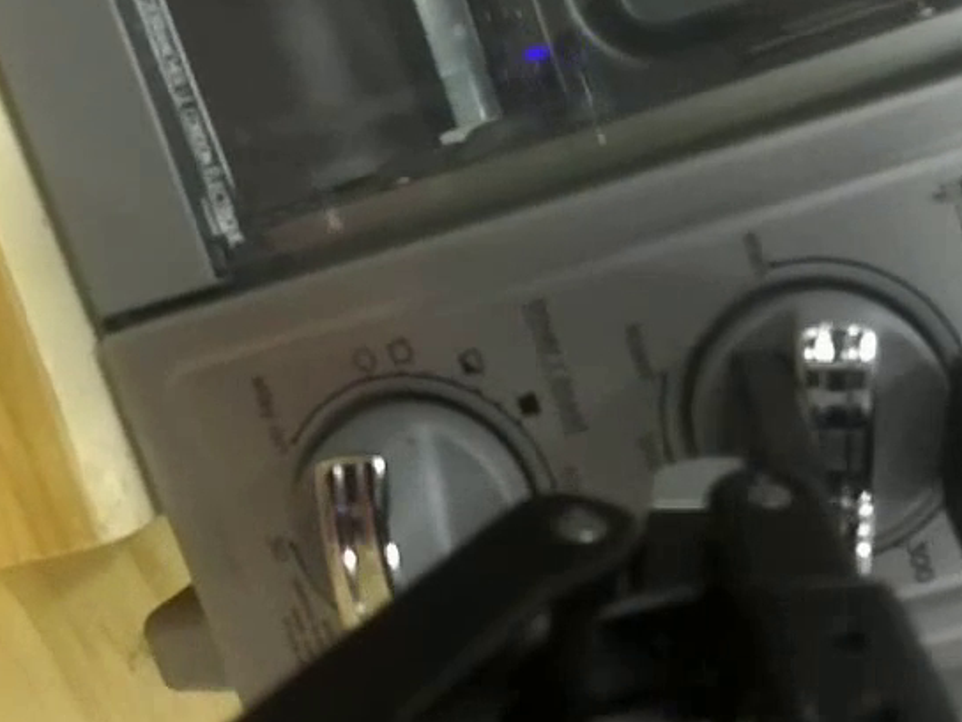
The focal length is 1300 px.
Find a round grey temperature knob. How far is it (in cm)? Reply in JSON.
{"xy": [416, 473], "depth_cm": 17.6}
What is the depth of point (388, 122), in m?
0.278
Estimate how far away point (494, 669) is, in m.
0.100
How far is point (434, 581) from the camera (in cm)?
11.1
